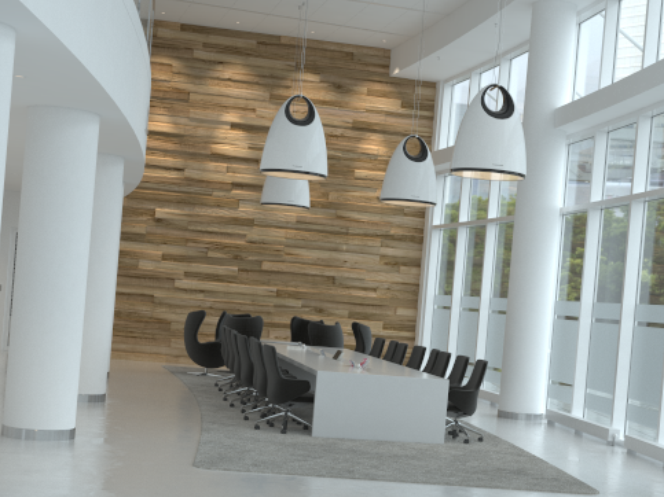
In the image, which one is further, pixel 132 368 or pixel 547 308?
pixel 132 368

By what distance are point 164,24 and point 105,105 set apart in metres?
13.7

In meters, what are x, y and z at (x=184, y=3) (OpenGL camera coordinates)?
(-2.67, 4.46, -22.84)

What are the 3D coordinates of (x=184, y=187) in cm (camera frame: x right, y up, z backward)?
(-289, 119, -2446)

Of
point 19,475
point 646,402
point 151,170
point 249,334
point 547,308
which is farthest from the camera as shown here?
point 151,170

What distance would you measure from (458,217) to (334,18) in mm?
4367

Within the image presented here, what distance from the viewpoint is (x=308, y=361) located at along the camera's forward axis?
49.3 ft

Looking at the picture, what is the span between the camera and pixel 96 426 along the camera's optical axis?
42.3ft

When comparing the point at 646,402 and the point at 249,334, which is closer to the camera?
the point at 646,402

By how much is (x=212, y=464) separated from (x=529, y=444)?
16.7ft

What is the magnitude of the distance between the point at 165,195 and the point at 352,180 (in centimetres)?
373

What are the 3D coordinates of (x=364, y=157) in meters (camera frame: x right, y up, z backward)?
(0.68, 1.85, -24.94)

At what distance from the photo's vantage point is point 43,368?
1145 cm

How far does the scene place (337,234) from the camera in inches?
977

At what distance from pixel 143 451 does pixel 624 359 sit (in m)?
6.89

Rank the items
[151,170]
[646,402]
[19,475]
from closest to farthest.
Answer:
[19,475] < [646,402] < [151,170]

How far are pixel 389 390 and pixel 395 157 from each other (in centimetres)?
589

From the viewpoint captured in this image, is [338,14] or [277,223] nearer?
[338,14]

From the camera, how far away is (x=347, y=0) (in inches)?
843

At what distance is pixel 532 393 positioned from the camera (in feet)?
57.7

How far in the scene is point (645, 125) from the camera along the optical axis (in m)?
15.5

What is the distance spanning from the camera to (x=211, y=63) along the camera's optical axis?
24.6 m

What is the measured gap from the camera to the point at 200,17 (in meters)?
23.9
